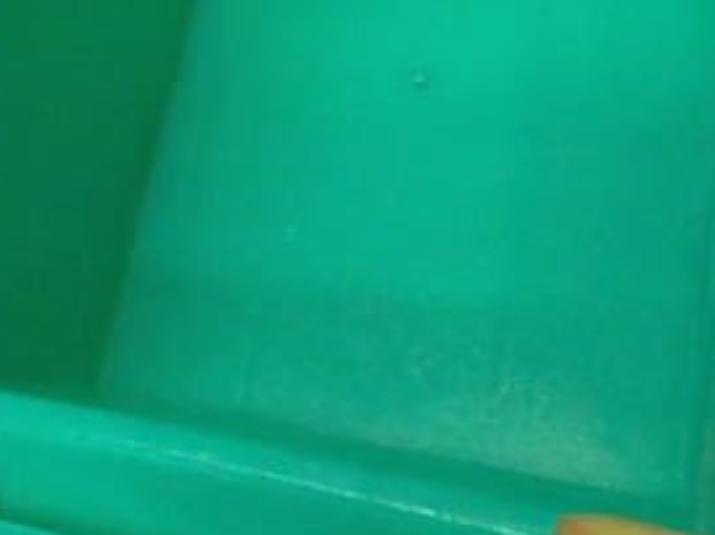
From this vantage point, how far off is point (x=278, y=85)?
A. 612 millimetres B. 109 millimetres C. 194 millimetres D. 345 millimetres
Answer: C
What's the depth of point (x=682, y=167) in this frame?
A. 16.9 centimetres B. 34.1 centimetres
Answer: A
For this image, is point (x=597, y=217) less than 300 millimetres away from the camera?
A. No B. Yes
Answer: B
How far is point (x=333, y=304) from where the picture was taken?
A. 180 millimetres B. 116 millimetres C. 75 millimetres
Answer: A
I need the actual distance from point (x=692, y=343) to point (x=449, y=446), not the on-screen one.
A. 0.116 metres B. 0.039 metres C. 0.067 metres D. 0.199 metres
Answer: B
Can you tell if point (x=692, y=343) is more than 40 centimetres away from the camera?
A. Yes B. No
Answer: B
